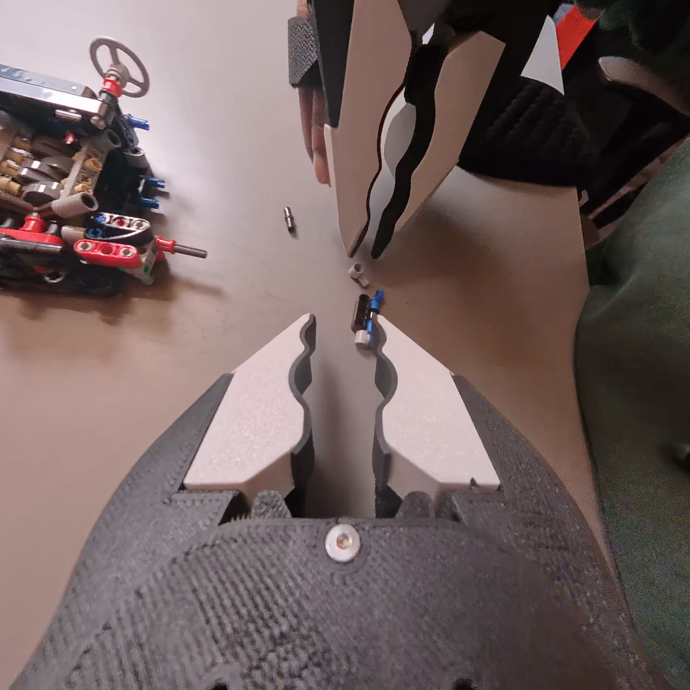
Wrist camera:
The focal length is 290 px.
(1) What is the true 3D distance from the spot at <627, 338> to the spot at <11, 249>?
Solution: It's about 12.5 inches.
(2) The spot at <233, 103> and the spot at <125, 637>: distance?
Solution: It's about 11.1 inches.
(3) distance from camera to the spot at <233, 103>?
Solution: The spot at <233, 103> sits about 8.3 inches away.
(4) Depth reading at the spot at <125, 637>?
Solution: It's about 1.6 inches away.
